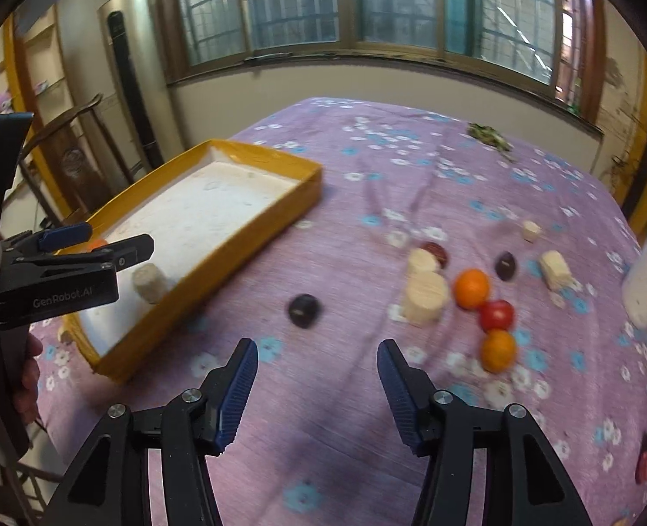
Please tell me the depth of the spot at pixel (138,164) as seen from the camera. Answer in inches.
62.4 in
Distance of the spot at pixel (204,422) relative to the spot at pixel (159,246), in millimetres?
268 mm
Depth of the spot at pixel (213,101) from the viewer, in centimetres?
146.2 cm
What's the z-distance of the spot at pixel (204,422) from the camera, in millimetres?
64 mm
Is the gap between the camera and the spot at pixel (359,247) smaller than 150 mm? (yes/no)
no
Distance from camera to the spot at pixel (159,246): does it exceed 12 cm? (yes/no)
yes
